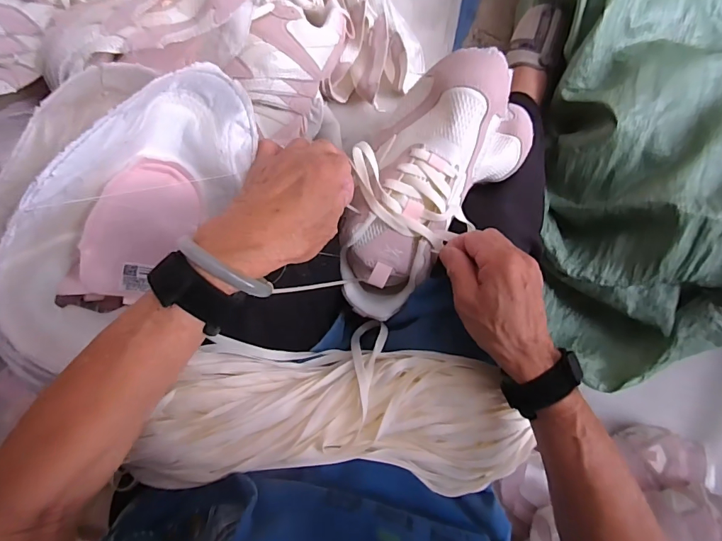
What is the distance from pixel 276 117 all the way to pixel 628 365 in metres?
0.73

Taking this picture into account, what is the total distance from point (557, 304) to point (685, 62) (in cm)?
41.9

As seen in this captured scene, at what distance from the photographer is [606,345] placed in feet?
2.67

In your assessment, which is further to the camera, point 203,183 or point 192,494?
point 192,494

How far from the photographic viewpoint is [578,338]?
816 mm

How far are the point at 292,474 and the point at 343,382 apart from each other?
8.8 cm

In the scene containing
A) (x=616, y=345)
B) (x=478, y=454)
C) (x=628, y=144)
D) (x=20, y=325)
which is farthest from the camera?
(x=616, y=345)

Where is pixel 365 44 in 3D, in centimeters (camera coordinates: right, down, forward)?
(0.6, -34.0, 64.3)

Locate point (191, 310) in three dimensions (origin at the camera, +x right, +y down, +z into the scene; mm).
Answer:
(-101, 24, 248)

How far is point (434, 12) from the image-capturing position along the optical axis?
749 mm

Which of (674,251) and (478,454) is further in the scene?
(674,251)

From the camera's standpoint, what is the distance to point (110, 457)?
24.9 centimetres

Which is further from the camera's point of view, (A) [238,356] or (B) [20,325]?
(A) [238,356]

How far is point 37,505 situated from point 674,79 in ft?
2.74

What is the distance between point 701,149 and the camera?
61.9 cm

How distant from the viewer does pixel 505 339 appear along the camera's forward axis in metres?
0.32

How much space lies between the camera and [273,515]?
0.30 metres

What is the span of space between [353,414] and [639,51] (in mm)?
677

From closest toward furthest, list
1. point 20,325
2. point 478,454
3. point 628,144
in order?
point 20,325 → point 478,454 → point 628,144

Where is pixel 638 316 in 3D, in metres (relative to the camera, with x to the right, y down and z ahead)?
(0.464, 0.077, 0.737)

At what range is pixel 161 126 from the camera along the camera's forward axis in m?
0.28

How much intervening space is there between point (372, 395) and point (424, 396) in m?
0.05

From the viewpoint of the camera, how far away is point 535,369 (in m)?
0.32
